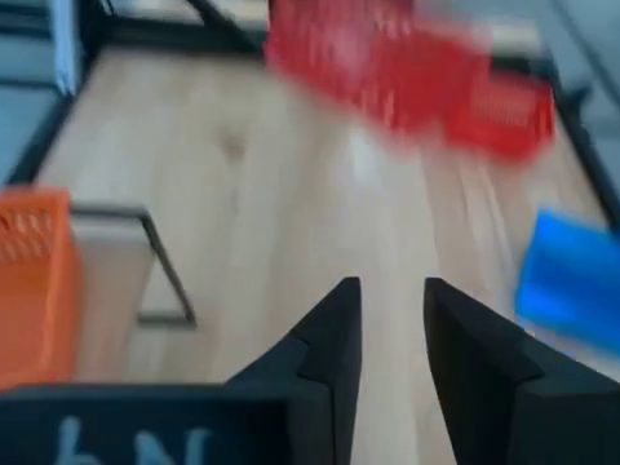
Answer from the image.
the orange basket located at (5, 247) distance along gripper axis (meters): 0.145
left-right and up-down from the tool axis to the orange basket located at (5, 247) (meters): left by 0.227 and down by 0.046
